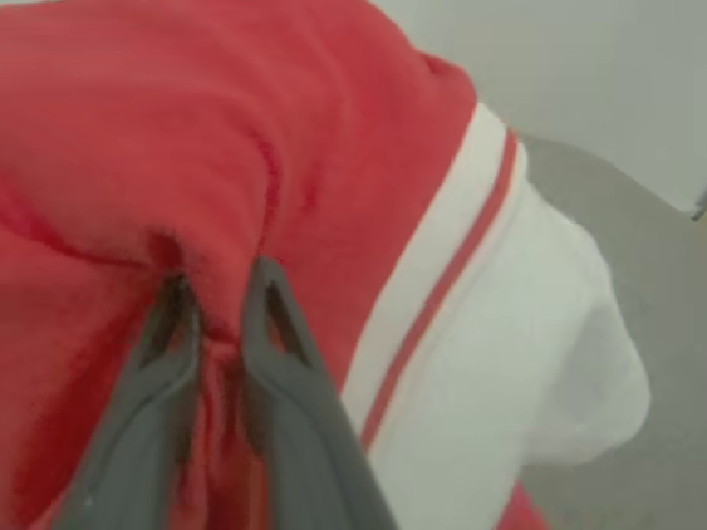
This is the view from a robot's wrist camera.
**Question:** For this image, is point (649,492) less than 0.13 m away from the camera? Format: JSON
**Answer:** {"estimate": false}

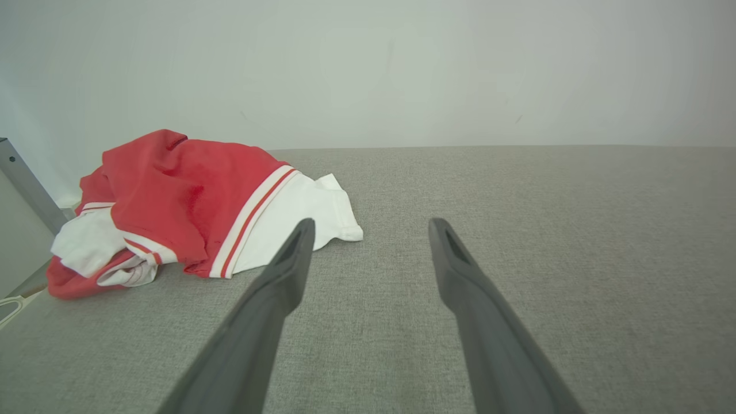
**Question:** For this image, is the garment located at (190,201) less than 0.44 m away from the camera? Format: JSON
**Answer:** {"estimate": true}

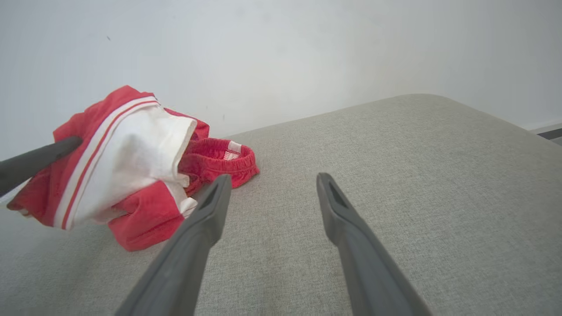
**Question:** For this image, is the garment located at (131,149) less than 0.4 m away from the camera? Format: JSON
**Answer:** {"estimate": true}

